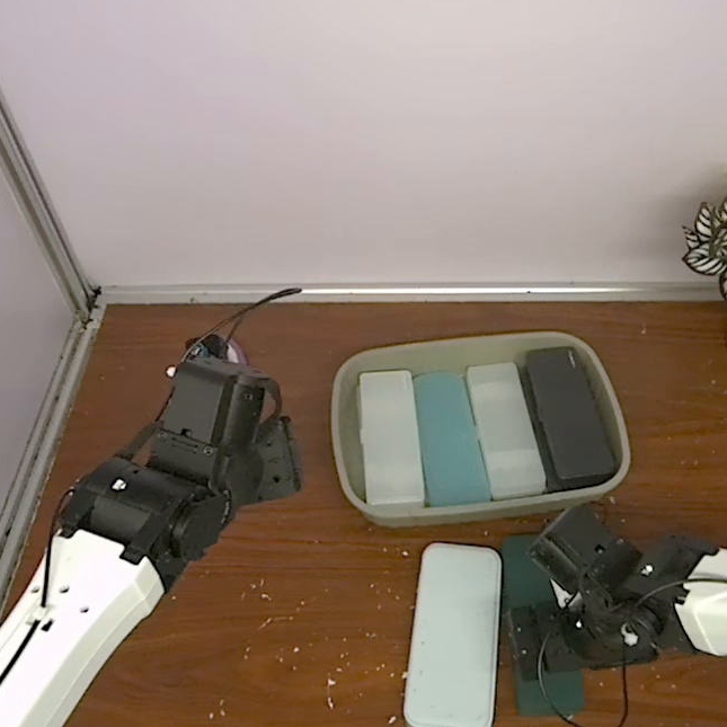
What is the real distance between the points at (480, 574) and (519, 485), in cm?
13.7
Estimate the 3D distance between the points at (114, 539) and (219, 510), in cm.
8.0
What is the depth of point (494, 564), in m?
0.93
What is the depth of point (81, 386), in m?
1.14
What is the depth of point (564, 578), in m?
0.70
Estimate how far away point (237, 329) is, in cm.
68.8
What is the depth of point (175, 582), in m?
0.54
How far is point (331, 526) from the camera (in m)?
0.99
